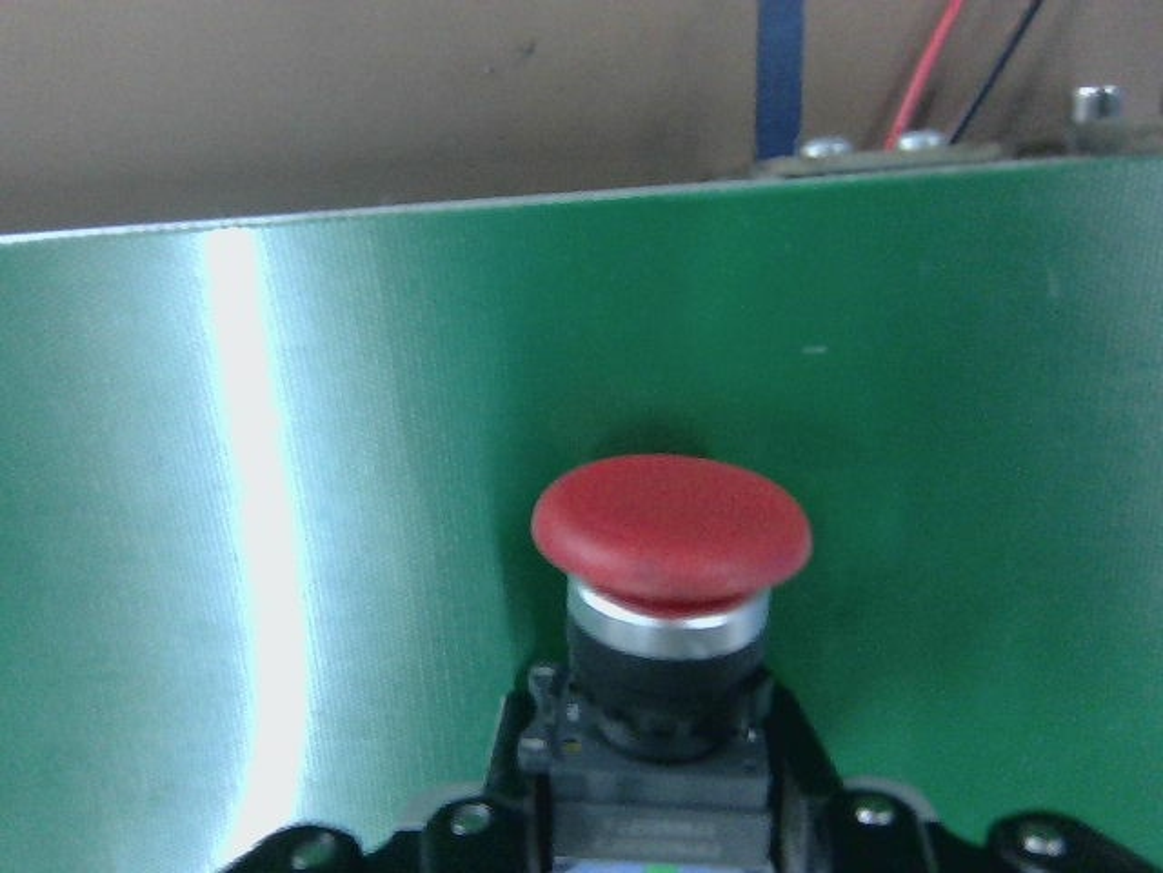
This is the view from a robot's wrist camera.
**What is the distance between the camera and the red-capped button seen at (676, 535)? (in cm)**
Around 12.1 centimeters.

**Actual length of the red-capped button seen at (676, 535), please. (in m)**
Around 0.041 meters.

